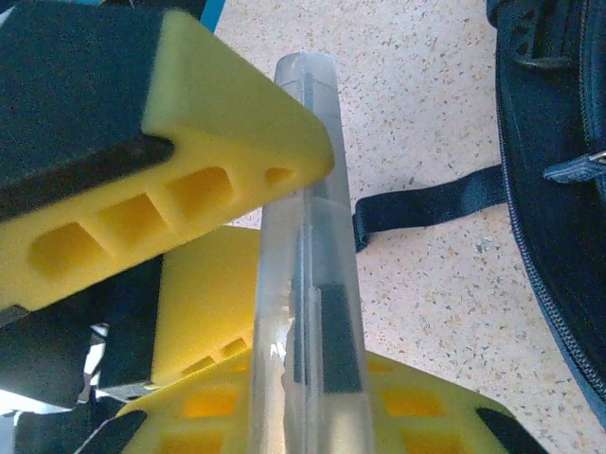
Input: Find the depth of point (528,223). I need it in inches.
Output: about 5.6 inches
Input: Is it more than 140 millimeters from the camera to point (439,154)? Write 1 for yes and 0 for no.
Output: 1
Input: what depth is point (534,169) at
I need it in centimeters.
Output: about 14.7 centimeters
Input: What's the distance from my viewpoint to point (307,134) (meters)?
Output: about 0.073 meters
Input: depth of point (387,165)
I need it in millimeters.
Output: about 262 millimeters
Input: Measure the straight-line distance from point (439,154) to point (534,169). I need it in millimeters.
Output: about 90 millimeters
